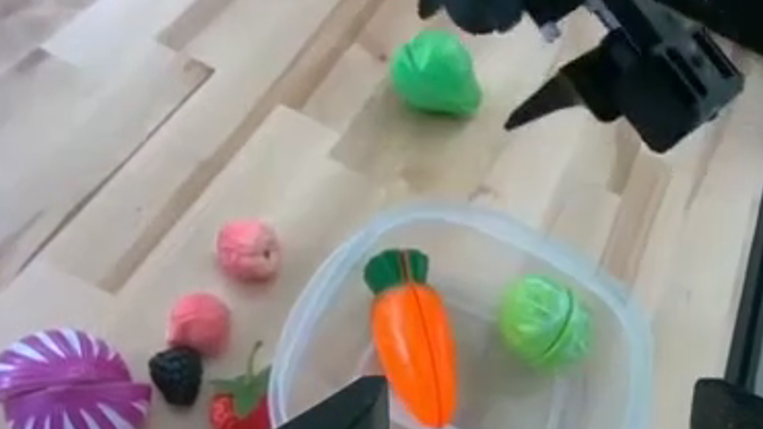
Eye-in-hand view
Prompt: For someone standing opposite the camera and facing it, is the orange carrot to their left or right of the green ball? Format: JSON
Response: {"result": "right"}

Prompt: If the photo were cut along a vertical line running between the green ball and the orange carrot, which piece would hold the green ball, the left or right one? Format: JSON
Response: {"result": "right"}

